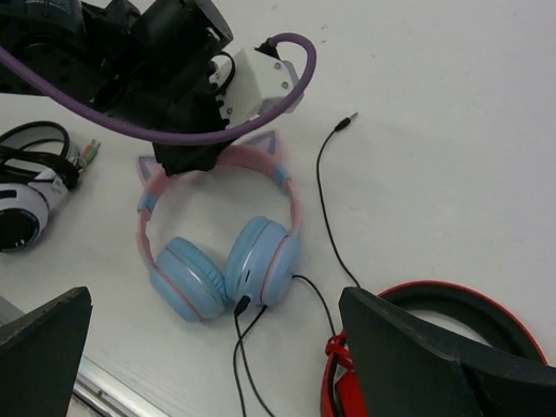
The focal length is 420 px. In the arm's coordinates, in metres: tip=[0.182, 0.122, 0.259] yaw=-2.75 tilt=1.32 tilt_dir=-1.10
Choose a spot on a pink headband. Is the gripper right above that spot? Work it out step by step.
Pink headband: pixel (258, 154)
Where the gripper would land: (301, 381)
Offset right in the picture: about -0.025 m
Offset up in the picture: about 0.246 m
Picture right, in the arm's axes = (cos(yaw), sin(yaw)) = (cos(-2.75), sin(-2.75)) = (-0.924, -0.382)
Picture up, in the arm's axes = (-sin(yaw), cos(yaw)) = (0.382, -0.924)
Move = offset right * picture right + offset up * picture up = -0.025 * (-0.924, -0.382) + 0.246 * (0.382, -0.924) = (0.117, -0.218) m
New position = tip + move = (0.182, 0.122) + (0.117, -0.218) = (0.299, -0.096) m
Distance to move = sqrt(0.117^2 + (-0.218)^2) = 0.247 m
Lined up (within 0.02 m)? 0.247 >= 0.02, so no
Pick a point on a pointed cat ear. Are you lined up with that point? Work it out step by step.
Pointed cat ear: pixel (148, 166)
Where the gripper would land: (301, 381)
Offset right in the picture: about -0.159 m
Offset up in the picture: about 0.252 m
Picture right, in the arm's axes = (cos(yaw), sin(yaw)) = (cos(-2.75), sin(-2.75)) = (-0.924, -0.382)
Picture up, in the arm's axes = (-sin(yaw), cos(yaw)) = (0.382, -0.924)
Move = offset right * picture right + offset up * picture up = -0.159 * (-0.924, -0.382) + 0.252 * (0.382, -0.924) = (0.243, -0.172) m
New position = tip + move = (0.182, 0.122) + (0.243, -0.172) = (0.425, -0.050) m
Distance to move = sqrt(0.243^2 + (-0.172)^2) = 0.298 m
Lined up (within 0.02 m)? 0.298 >= 0.02, so no
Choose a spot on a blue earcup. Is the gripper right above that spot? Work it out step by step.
Blue earcup: pixel (188, 280)
Where the gripper would land: (301, 381)
Offset right in the picture: about -0.085 m
Offset up in the picture: about 0.082 m
Picture right, in the arm's axes = (cos(yaw), sin(yaw)) = (cos(-2.75), sin(-2.75)) = (-0.924, -0.382)
Picture up, in the arm's axes = (-sin(yaw), cos(yaw)) = (0.382, -0.924)
Move = offset right * picture right + offset up * picture up = -0.085 * (-0.924, -0.382) + 0.082 * (0.382, -0.924) = (0.110, -0.043) m
New position = tip + move = (0.182, 0.122) + (0.110, -0.043) = (0.292, 0.079) m
Distance to move = sqrt(0.110^2 + (-0.043)^2) = 0.118 m
Lined up (within 0.02 m)? 0.118 >= 0.02, so no
